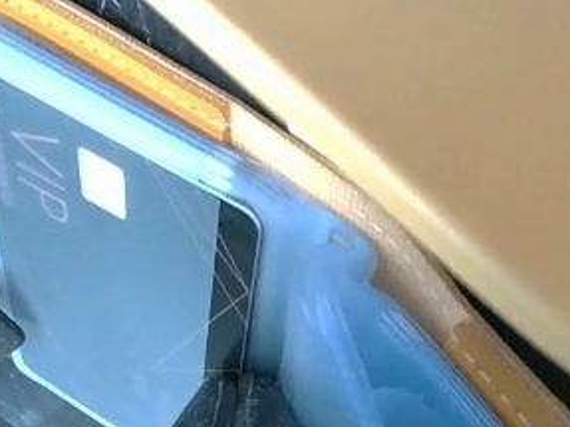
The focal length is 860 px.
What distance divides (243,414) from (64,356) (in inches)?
2.71

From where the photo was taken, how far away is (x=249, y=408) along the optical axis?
0.394ft

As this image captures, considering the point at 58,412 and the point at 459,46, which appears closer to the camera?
the point at 459,46

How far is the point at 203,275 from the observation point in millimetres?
130

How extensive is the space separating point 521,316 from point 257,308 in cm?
9.0

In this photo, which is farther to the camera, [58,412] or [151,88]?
[58,412]

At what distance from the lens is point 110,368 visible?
0.166m

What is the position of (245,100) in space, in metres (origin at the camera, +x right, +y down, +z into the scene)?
(-0.005, -0.015, 0.115)

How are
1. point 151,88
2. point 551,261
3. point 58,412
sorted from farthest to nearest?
point 58,412 > point 151,88 > point 551,261

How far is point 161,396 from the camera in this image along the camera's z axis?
6.34 inches

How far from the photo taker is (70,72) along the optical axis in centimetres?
12.3

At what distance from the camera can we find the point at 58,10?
12.5cm

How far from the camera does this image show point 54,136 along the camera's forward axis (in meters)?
0.131

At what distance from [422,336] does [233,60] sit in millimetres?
69

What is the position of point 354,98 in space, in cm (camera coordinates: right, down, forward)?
(0.3, -0.5, 4.2)

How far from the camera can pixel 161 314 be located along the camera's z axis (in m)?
0.144

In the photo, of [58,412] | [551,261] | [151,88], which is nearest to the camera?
[551,261]

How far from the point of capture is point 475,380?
10.3 cm

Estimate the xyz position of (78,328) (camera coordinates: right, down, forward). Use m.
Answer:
(-0.040, 0.022, 0.164)

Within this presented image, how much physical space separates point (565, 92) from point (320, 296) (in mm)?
68

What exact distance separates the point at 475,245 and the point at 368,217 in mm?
67
